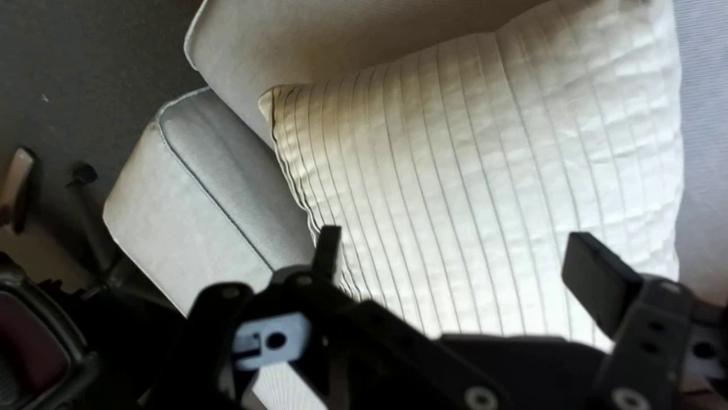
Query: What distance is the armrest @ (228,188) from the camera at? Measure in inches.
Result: 17.2 inches.
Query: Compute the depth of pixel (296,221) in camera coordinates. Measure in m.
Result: 0.463 meters.
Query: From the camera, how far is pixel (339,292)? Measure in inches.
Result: 4.4 inches.
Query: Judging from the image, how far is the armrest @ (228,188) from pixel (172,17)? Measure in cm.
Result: 67.4 centimeters.
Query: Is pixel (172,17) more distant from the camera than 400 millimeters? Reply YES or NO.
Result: YES.
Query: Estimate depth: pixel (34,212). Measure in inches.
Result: 61.1 inches.
